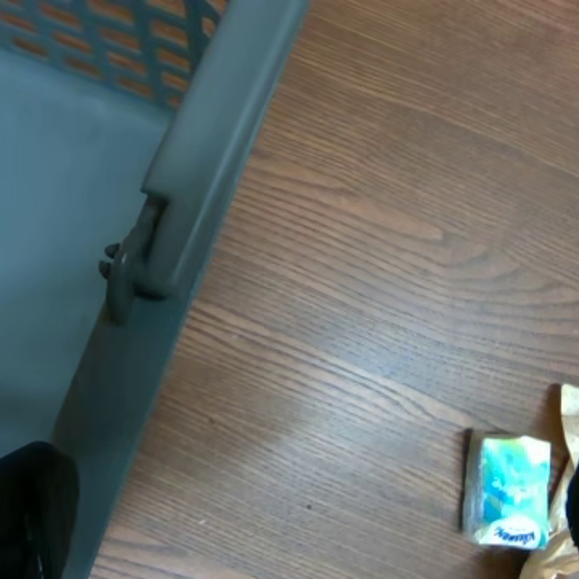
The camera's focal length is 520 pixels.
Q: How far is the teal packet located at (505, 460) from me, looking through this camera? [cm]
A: 35.5
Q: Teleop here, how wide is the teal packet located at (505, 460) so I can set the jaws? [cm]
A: 5.5
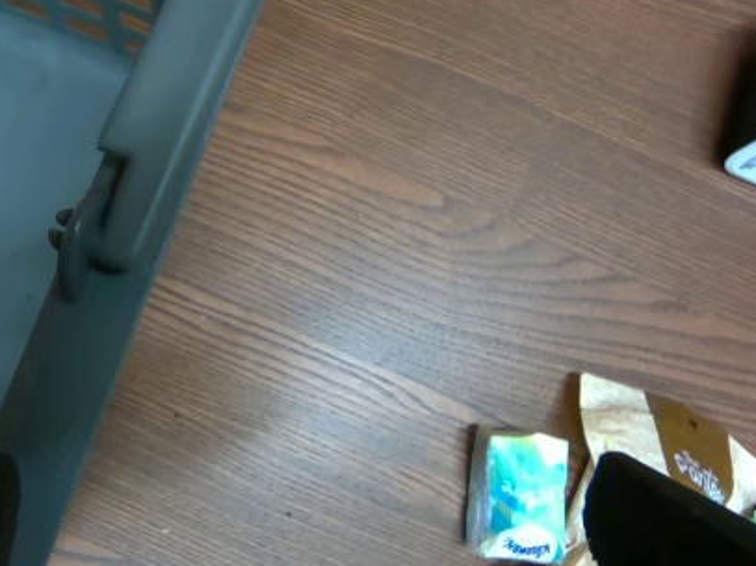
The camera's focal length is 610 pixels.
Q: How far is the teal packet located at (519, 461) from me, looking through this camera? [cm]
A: 35.4
